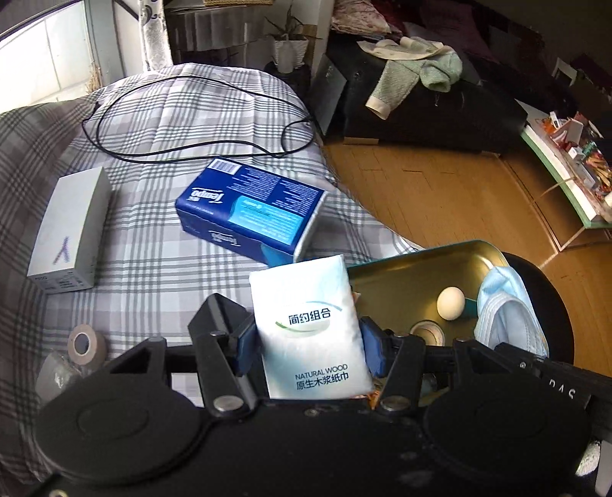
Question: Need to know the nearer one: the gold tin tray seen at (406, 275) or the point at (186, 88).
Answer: The gold tin tray seen at (406, 275), it seems.

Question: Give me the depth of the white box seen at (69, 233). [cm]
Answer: I'd estimate 26.1 cm.

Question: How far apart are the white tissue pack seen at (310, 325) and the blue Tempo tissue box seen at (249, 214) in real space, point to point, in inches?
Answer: Somewhere around 7.8 in.

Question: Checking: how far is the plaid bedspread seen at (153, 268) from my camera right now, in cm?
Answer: 31.1 cm.

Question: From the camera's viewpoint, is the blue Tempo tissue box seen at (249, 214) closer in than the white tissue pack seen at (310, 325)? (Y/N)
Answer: N

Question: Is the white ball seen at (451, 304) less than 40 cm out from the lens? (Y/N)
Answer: Y

